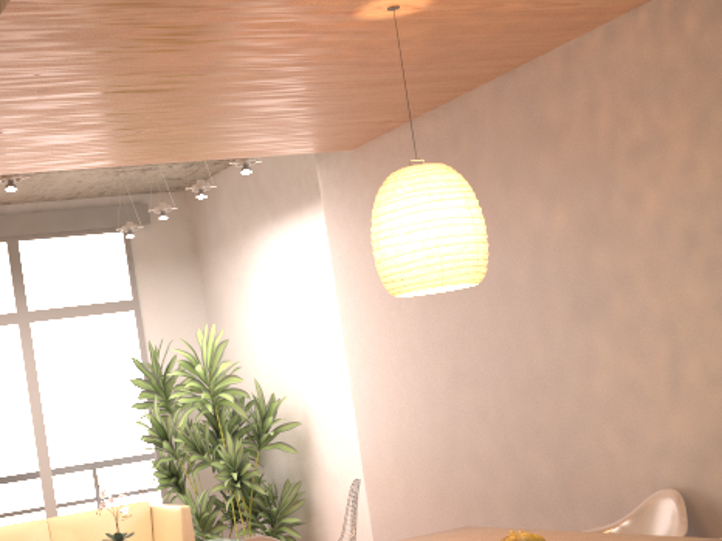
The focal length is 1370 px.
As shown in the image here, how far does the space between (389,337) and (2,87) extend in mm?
3065

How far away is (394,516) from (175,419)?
3811 millimetres

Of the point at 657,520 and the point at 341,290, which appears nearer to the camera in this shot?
the point at 657,520

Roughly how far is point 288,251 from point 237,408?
49.1 inches

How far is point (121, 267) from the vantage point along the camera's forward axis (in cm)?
1171

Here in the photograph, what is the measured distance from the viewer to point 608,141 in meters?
5.84

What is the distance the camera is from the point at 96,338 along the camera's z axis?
37.8 feet

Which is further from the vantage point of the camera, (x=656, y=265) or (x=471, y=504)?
(x=471, y=504)

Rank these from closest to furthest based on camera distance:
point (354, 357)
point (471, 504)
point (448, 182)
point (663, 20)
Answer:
point (448, 182), point (663, 20), point (471, 504), point (354, 357)

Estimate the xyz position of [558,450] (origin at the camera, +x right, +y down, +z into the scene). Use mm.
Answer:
(909, 832, 6334)

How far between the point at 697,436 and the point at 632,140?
4.02ft

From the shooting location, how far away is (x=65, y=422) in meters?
11.3

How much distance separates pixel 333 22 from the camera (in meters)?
5.08

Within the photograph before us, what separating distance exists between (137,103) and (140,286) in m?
6.09

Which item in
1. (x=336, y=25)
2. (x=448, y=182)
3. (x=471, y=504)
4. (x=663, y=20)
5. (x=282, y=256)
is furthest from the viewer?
(x=282, y=256)

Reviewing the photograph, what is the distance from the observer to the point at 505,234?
6556 millimetres

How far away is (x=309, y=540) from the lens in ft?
34.6

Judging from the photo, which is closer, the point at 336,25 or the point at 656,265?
the point at 336,25

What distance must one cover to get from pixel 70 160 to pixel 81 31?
223 cm

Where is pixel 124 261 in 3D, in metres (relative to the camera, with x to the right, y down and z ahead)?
(-2.04, -0.08, 11.73)

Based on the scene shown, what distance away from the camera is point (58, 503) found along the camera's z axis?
11159mm

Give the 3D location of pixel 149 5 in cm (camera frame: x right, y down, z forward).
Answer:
(-69, -86, 449)

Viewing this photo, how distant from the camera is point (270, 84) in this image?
19.3 ft
